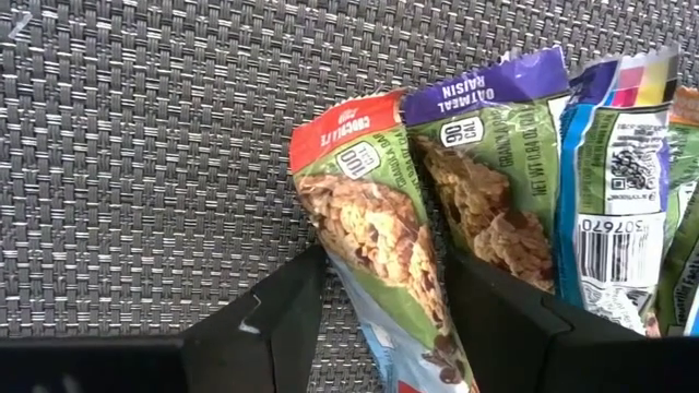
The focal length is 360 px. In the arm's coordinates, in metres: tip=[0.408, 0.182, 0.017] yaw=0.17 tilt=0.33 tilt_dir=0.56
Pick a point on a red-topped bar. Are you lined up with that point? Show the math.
Red-topped bar: pixel (376, 235)
Going straight down, the gripper lands at: (385, 261)
Offset right in the image ~ -0.013 m
Offset up in the image ~ 0.018 m
Image right, in the arm's axes = (cos(yaw), sin(yaw)) = (cos(0.17), sin(0.17)) = (0.986, 0.169)
Image up, in the arm's axes = (-sin(yaw), cos(yaw)) = (-0.169, 0.986)
Move = offset right * image right + offset up * image up = -0.013 * (0.986, 0.169) + 0.018 * (-0.169, 0.986) = (-0.016, 0.016) m
Goal = tip + move = (0.408, 0.182) + (-0.016, 0.016) = (0.392, 0.198) m
Length of the move = sqrt((-0.016)**2 + 0.016**2) = 0.023 m
Lined up (within 0.02 m)? 0.023 >= 0.02, so no
